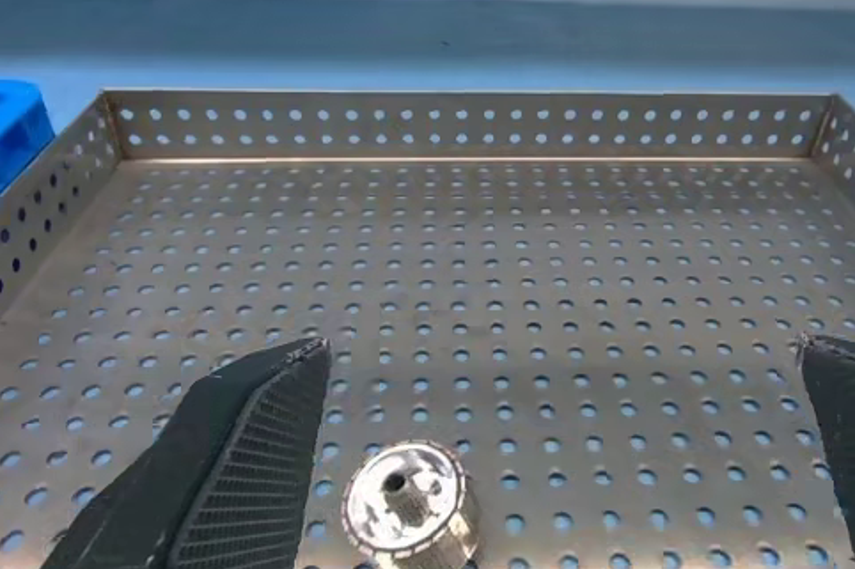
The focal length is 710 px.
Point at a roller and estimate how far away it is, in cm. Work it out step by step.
Position in the image: (408, 514)
Edge pixels: (362, 551), (467, 481)
Size in pixels = √((467 − 362)² + (551 − 481)²) = 126 px
True size ≈ 3.4 cm
Distance from the camera = focal length × true size / size in pixels = 710 × 3.4 / 126 = 19.2 cm
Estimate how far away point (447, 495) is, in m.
0.195
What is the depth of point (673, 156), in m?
0.413
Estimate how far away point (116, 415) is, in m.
0.254
